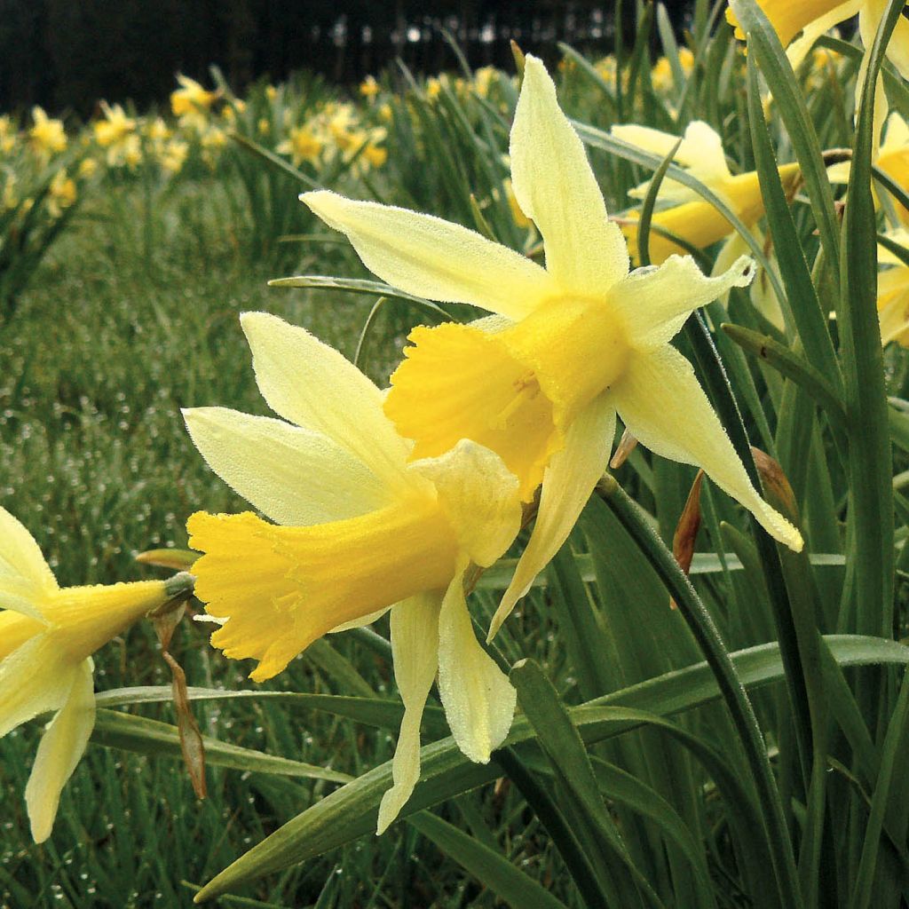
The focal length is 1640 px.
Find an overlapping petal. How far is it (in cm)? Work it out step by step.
Pixel: (434, 256)
Endpoints: (300, 197), (551, 296)
Span in pixels = sqrt((551 - 300)^2 + (296 - 197)^2) = 270 px
True span: about 2.9 cm
Distance from the camera = focal length * true span / span in pixels = 1640 * 2.9 / 270 = 17.6 cm
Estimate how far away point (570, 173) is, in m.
0.172
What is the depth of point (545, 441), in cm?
17.3
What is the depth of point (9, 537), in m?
0.211
